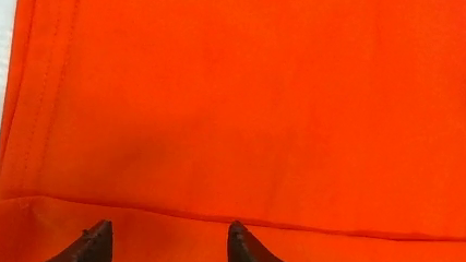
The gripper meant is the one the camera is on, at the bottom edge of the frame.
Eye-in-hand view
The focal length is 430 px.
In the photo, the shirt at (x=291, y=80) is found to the right of the gripper.
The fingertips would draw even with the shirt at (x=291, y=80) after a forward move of 10 centimeters.
